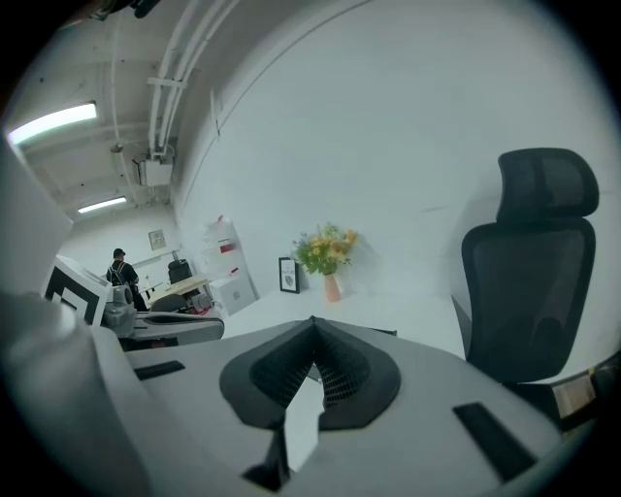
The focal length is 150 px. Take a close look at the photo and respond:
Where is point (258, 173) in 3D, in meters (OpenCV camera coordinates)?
(-0.324, -0.452, 0.818)

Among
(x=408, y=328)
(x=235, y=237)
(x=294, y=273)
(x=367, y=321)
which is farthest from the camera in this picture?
(x=235, y=237)

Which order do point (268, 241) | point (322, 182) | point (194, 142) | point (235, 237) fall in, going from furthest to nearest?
point (194, 142) > point (235, 237) > point (268, 241) > point (322, 182)

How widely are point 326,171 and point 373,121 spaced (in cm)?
26.3

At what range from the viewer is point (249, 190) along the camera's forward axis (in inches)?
35.71

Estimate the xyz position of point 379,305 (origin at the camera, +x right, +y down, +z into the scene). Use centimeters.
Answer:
(25.9, 22.2, 50.4)

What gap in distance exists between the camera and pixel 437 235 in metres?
0.400

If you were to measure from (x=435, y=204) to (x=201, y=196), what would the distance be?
2209mm

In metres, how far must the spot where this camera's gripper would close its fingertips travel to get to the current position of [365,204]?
0.510

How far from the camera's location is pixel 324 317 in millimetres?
529

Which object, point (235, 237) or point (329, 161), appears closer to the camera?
point (329, 161)

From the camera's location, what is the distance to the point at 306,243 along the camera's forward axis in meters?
0.518

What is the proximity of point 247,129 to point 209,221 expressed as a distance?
4.010 feet

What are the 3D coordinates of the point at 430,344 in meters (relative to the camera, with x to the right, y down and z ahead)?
(0.304, 0.249, 0.271)

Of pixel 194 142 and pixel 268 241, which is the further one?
pixel 194 142

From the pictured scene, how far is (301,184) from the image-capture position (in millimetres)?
662

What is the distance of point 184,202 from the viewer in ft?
7.391

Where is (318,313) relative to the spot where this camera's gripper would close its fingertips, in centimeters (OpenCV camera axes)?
(3.7, 21.9, 46.3)

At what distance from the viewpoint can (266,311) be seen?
67.7cm

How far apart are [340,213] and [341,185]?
11.0 cm

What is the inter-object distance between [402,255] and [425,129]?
444 mm

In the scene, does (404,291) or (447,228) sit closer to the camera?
(447,228)

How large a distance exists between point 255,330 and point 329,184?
0.680m

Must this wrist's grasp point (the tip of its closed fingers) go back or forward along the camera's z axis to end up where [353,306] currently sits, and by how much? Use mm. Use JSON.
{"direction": "forward", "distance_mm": 444}

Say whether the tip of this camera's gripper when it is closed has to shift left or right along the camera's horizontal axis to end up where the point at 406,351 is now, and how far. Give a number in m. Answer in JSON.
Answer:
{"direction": "right", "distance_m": 0.053}

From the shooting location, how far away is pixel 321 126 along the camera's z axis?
52.0cm

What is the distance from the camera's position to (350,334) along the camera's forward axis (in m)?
0.079
